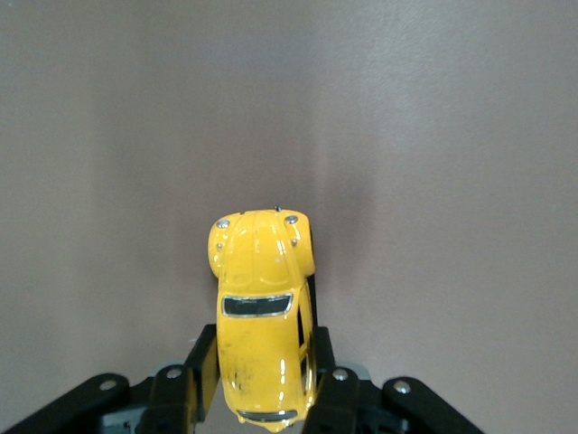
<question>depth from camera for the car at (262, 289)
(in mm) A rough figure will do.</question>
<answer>about 139 mm</answer>
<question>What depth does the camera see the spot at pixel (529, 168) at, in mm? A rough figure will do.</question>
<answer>about 164 mm</answer>
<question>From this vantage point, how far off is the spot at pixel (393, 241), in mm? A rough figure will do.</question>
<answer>about 171 mm</answer>
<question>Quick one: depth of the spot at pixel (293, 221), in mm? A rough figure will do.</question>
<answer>about 149 mm</answer>
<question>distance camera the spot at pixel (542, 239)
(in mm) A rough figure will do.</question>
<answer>about 166 mm</answer>
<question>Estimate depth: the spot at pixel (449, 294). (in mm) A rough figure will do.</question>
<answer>about 171 mm</answer>
